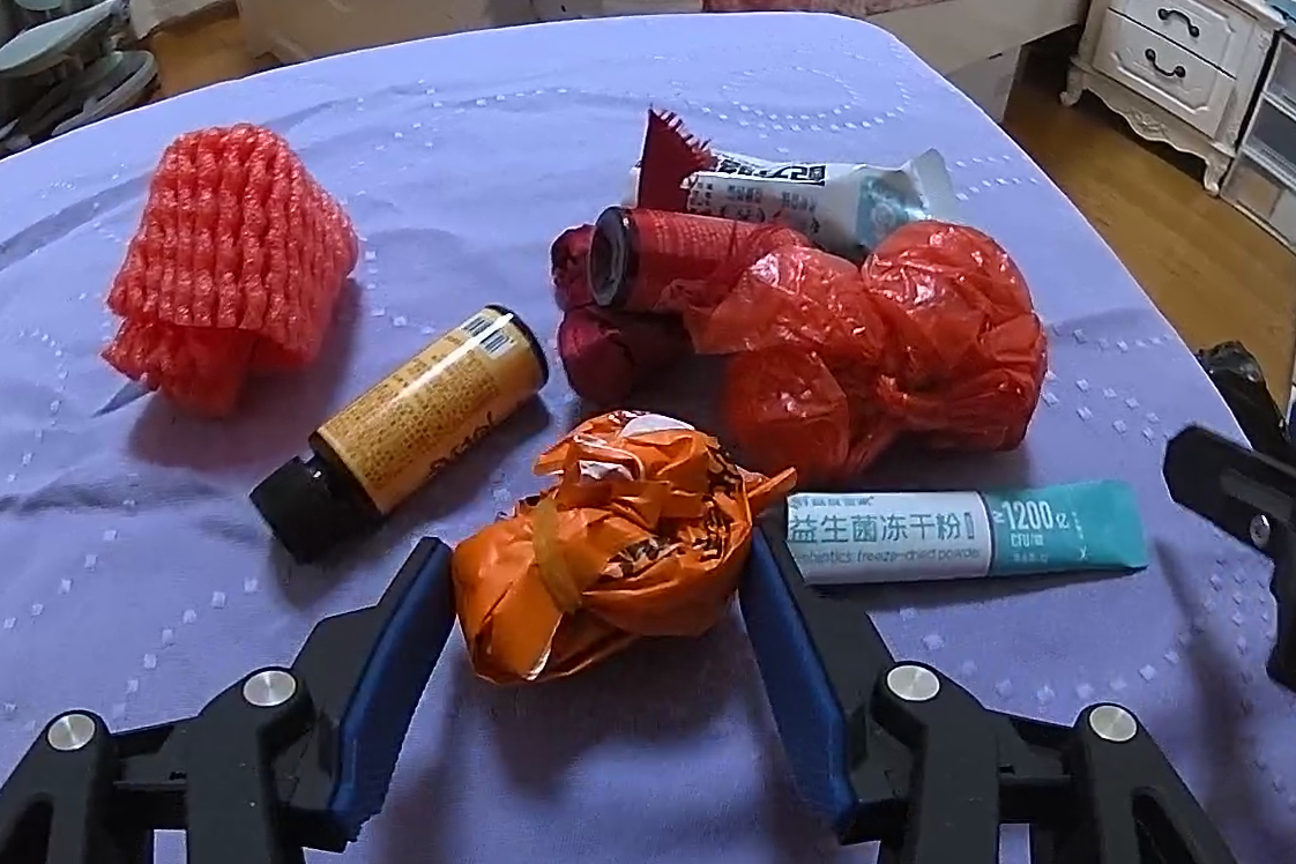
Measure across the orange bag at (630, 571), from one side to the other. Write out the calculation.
True size ≈ 3.7 cm
Edge pixels: (516, 507), (715, 619)
Apparent size = √((715 - 516)² + (619 - 507)²) = 228 px
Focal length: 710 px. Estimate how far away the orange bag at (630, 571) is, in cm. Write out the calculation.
Distance from the camera = focal length · true size / apparent size = 710 · 3.7 / 228 = 11.5 cm
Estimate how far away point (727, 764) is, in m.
0.109
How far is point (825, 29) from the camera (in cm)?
32.0
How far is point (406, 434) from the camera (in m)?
0.140
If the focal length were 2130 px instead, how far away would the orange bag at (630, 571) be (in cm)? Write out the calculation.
Distance from the camera = focal length · true size / apparent size = 2130 · 3.7 / 228 = 34.6 cm
